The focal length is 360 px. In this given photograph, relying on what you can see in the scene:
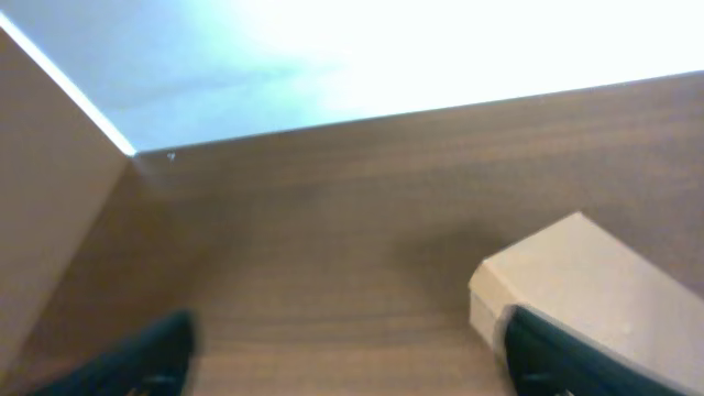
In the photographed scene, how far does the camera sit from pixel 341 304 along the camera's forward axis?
1.506ft

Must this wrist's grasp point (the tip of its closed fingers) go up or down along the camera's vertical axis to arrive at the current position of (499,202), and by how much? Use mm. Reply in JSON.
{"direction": "up", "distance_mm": 28}

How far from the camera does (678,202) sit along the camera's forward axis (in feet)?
1.485

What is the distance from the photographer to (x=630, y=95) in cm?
58.8

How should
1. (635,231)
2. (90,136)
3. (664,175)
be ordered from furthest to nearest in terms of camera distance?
(90,136), (664,175), (635,231)

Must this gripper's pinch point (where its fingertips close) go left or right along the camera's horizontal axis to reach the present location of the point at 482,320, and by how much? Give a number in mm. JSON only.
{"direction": "right", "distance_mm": 137}

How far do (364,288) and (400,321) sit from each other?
0.210 feet

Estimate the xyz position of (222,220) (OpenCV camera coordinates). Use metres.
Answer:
(-0.218, 0.036, 0.594)

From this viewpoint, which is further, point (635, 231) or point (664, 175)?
point (664, 175)

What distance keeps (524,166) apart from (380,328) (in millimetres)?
324

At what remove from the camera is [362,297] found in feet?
1.505

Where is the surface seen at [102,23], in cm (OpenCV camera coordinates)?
(-39.3, -27.4, 55.4)

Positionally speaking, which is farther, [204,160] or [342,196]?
[204,160]

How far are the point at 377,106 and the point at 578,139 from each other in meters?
0.336

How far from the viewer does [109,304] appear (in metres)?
0.533

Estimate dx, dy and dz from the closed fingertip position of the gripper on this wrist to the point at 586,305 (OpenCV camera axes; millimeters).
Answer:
(183, 49, 181)

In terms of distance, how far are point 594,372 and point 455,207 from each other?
46.9 centimetres

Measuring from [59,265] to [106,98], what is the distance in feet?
1.016

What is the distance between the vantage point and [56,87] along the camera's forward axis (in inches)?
24.04

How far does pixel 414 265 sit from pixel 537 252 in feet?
0.577

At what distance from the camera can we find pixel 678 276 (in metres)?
0.398

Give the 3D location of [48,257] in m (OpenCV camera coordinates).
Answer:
(-0.485, 0.094, 0.563)

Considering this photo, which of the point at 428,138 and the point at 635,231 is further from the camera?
the point at 428,138

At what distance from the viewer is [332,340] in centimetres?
43.1

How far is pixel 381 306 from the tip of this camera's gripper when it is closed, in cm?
36.7

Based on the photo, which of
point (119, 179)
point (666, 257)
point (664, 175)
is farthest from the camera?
point (119, 179)

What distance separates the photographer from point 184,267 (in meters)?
0.549
